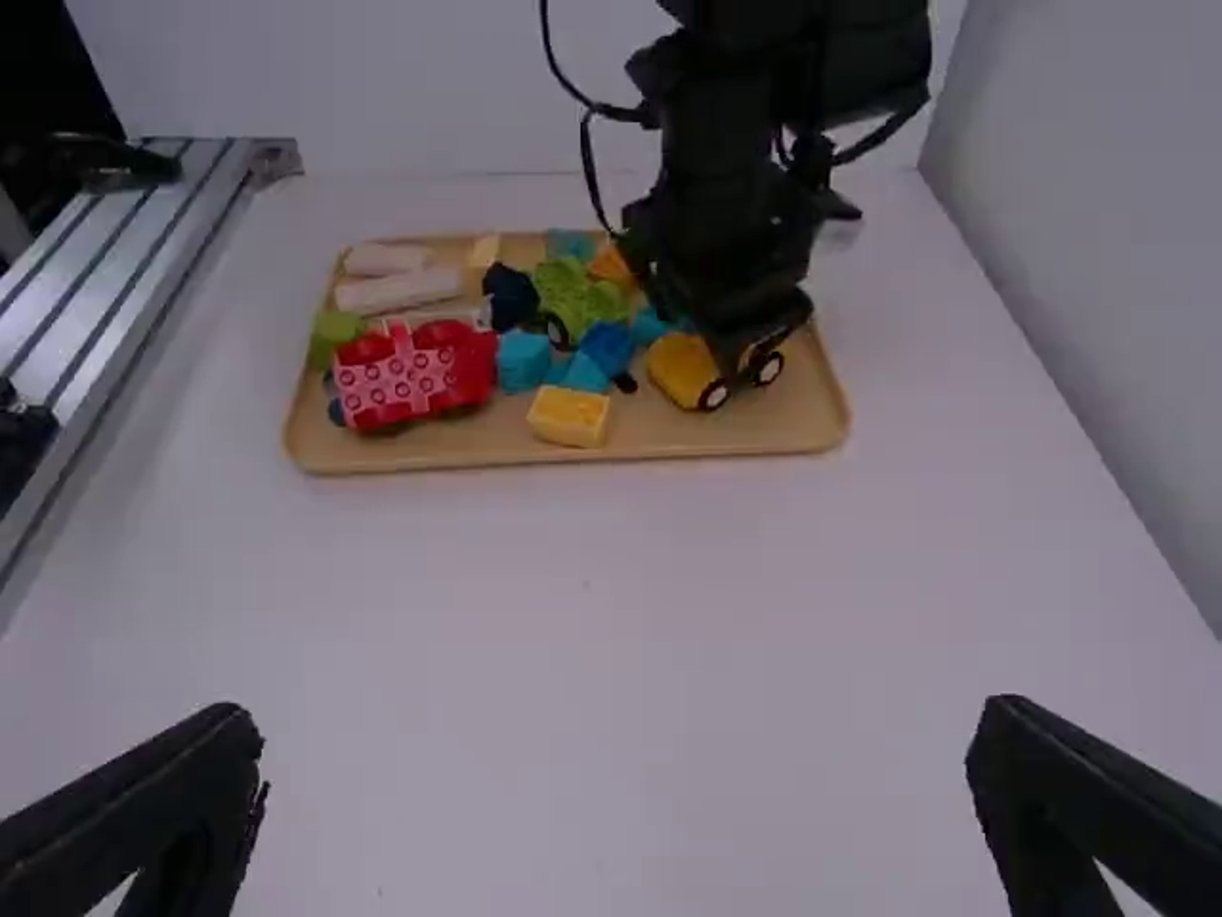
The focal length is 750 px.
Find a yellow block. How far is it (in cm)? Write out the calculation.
Position in the image: (569, 419)
Opposite edges: (528, 410), (605, 424)
Size in pixels = sqrt((605 - 528)^2 + (424 - 410)^2) = 78 px
Real size: about 5.1 cm
Depth = focal length * real size / size in pixels = 750 * 5.1 / 78 = 49.0 cm
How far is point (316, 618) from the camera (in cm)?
41.2
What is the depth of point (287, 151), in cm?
73.3
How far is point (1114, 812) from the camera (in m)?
0.07
